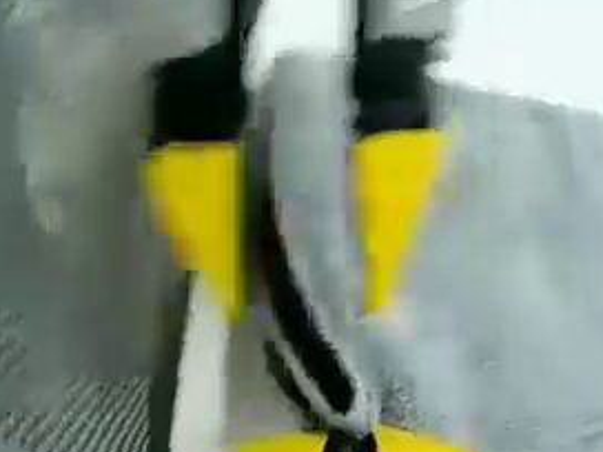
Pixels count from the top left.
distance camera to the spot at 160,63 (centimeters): 11
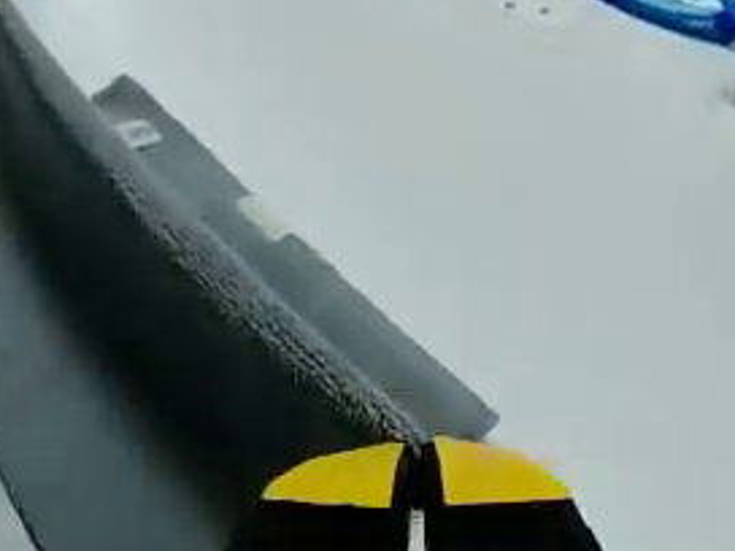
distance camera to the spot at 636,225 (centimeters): 32
